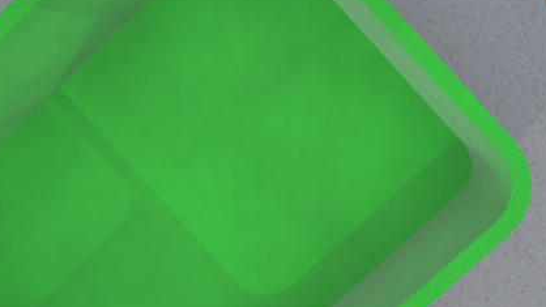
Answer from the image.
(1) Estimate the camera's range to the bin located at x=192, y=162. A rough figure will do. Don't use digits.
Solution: Two hundred sixty-two millimetres.
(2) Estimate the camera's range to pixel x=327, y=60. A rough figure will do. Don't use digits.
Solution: Two hundred fifty-two millimetres.
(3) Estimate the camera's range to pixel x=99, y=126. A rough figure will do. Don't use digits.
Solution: Two hundred sixty-six millimetres.
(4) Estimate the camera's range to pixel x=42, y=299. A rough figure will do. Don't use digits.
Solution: Two hundred seventy-four millimetres.
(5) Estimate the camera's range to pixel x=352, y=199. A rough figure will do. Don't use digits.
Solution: Two hundred fifty-five millimetres.
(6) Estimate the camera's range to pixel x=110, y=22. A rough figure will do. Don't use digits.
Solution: Two hundred fifty millimetres.
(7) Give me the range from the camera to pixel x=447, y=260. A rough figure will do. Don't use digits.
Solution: One hundred eighty-nine millimetres.
